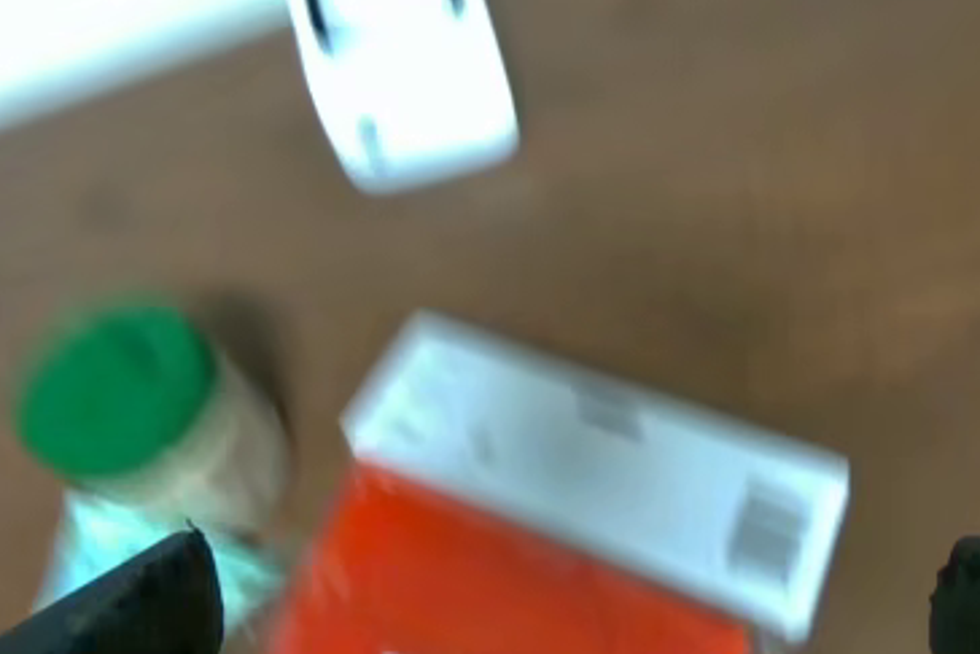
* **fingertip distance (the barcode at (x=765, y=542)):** 26 centimeters
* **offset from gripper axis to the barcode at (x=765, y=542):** right: 7 centimeters; down: 17 centimeters
